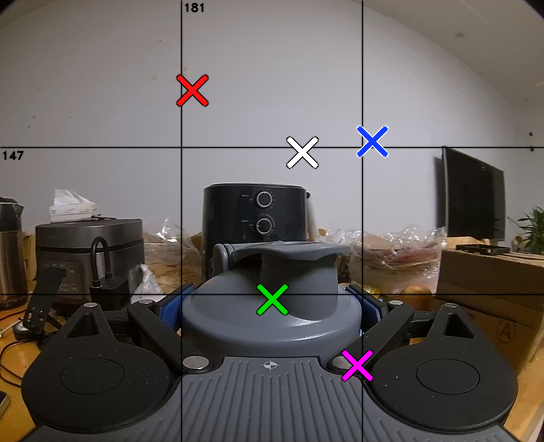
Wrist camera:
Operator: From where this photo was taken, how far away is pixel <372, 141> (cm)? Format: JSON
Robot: {"answer_cm": 111.0}
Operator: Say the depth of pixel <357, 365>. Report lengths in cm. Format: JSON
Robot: {"answer_cm": 6.2}
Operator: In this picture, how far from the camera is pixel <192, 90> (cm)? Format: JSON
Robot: {"answer_cm": 89.7}
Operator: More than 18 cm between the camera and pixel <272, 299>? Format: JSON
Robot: {"answer": false}
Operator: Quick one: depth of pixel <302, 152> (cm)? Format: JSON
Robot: {"answer_cm": 102.6}
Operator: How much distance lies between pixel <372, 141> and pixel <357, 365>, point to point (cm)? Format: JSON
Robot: {"answer_cm": 124.2}
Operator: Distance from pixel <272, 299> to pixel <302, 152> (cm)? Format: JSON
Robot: {"answer_cm": 101.0}
